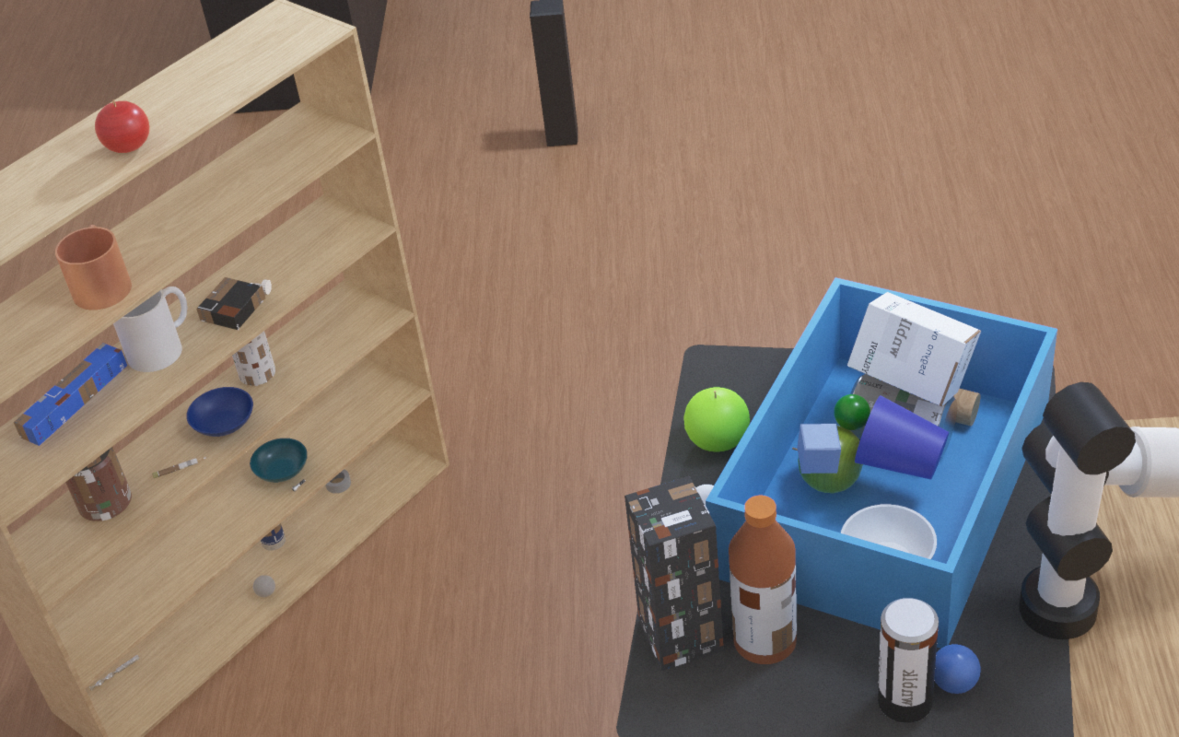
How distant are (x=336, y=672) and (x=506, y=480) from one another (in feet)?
1.699

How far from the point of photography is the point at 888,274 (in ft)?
11.684

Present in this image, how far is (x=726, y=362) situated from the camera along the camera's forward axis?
2.052 m

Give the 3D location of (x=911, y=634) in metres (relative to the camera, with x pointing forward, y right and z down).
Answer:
(1.559, 0.298, 0.246)

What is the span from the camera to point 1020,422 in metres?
1.783

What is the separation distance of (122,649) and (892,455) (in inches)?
58.67

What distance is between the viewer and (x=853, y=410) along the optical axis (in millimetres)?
1829

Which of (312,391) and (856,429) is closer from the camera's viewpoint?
(856,429)

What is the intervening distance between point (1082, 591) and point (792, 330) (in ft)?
5.907

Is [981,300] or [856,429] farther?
[981,300]

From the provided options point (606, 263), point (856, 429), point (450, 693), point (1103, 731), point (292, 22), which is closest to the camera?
point (1103, 731)

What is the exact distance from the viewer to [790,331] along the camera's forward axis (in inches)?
136.11

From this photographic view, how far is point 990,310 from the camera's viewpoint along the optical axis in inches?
135.66

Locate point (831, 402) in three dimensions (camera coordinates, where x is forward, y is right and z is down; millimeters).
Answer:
(1980, 285, 40)

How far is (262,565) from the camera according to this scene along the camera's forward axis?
3.106 meters

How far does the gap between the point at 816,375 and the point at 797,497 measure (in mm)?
163

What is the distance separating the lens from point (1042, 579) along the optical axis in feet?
5.531
